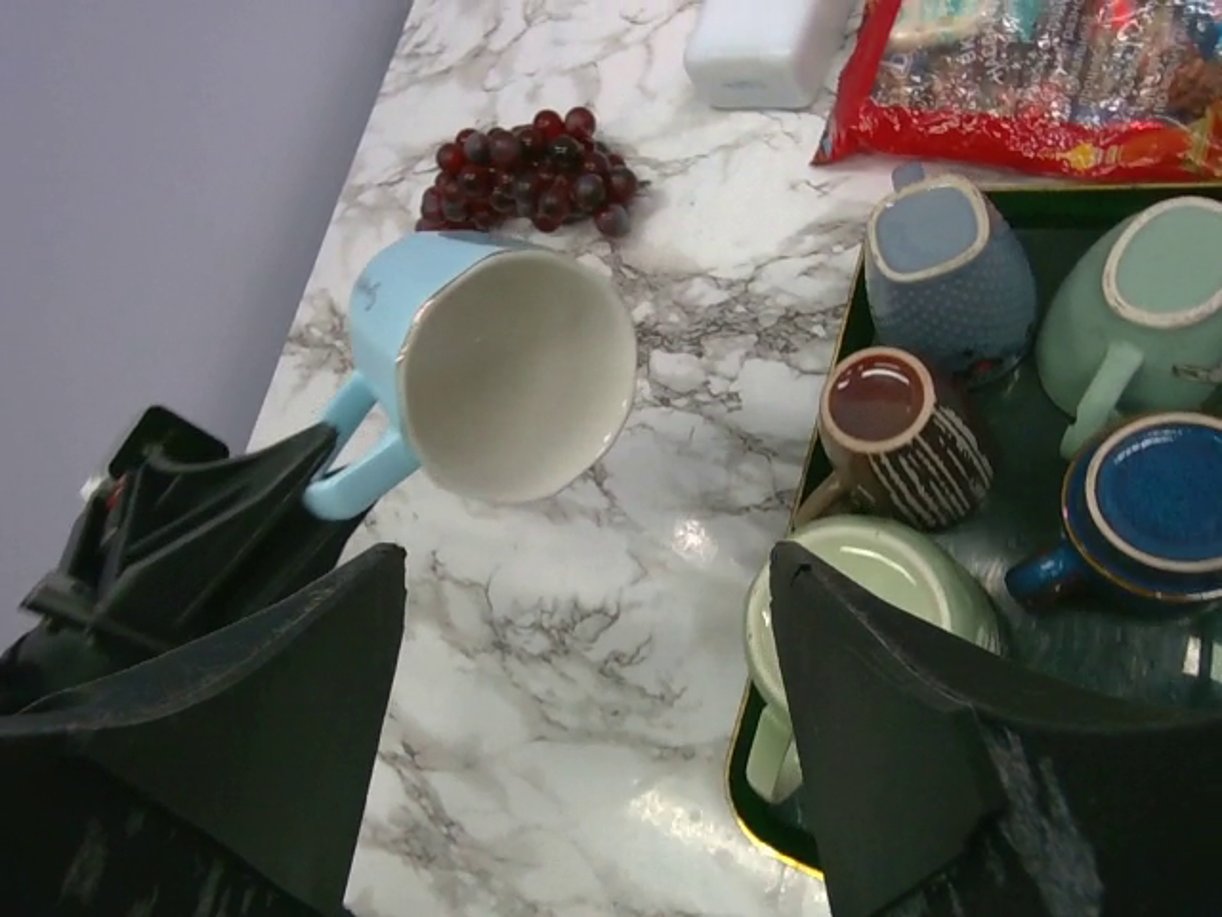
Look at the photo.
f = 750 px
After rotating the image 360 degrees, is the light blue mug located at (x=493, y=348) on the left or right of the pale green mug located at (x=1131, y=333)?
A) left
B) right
A)
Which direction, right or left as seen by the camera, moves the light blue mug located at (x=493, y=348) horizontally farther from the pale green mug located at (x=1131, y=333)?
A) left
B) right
A)
